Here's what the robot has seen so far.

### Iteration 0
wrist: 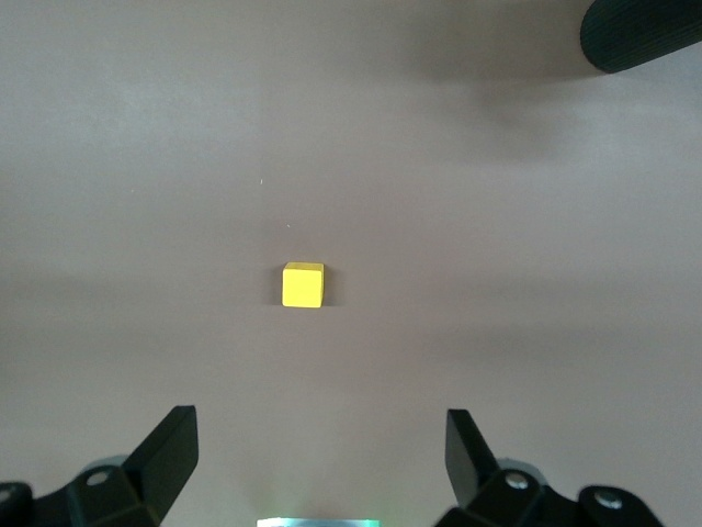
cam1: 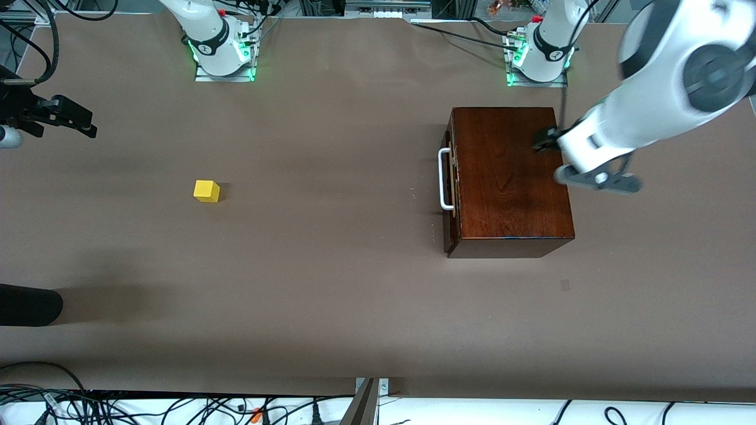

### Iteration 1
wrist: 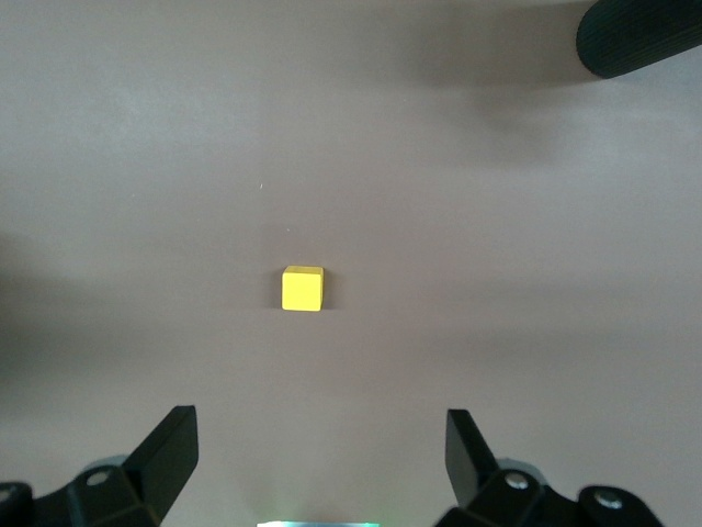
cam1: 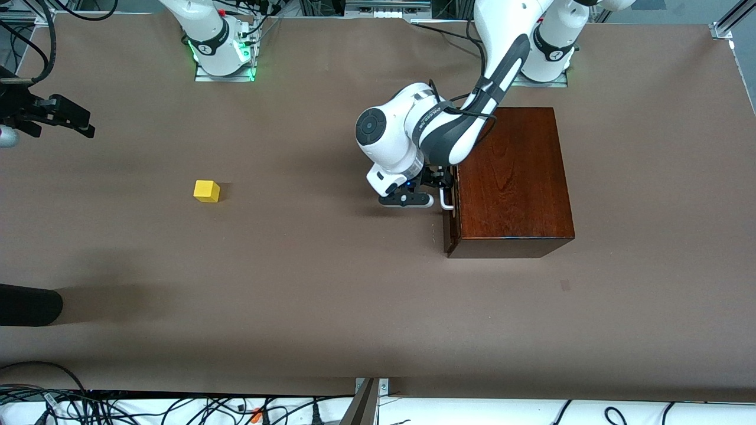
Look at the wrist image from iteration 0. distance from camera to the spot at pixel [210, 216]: 22.4 inches
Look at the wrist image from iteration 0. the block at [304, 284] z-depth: 21.2 inches
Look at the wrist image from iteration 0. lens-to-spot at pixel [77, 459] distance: 25.2 inches
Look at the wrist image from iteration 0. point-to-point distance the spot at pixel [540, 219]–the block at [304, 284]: 12.9 inches
